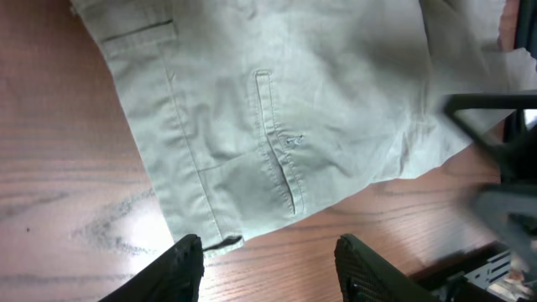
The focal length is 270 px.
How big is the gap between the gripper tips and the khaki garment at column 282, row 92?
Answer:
roughly 17.6 centimeters
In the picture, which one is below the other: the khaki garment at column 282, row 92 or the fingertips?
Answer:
the fingertips
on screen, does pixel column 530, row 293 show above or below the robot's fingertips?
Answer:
below
